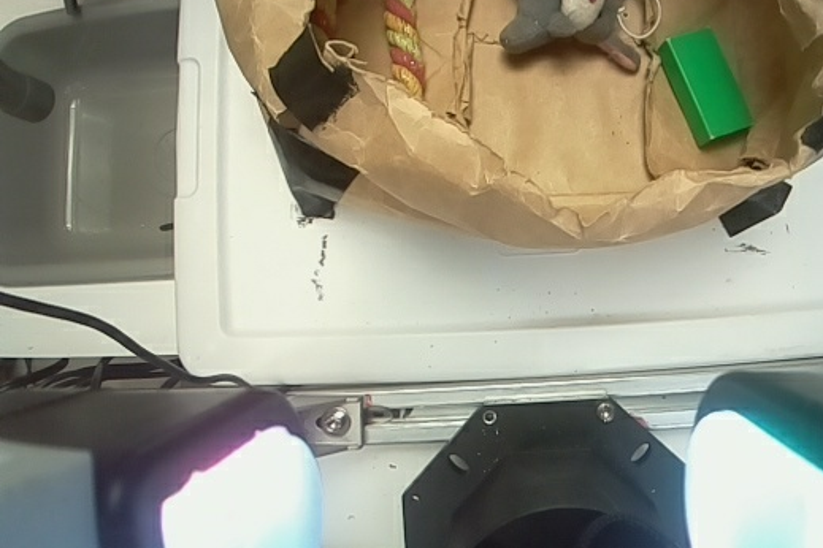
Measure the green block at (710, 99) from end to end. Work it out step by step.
True size ≈ 6.0 cm
Opposite edges: (682, 36), (727, 135)
Size in pixels = √((727 - 682)² + (135 - 36)²) = 109 px
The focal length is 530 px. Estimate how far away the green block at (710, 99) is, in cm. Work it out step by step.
Distance from the camera = focal length · true size / size in pixels = 530 · 6.0 / 109 = 29.2 cm
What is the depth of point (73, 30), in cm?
35.0
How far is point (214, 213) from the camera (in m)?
0.300
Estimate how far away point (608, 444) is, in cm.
26.2
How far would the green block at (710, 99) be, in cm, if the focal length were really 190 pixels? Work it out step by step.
Distance from the camera = focal length · true size / size in pixels = 190 · 6.0 / 109 = 10.5 cm
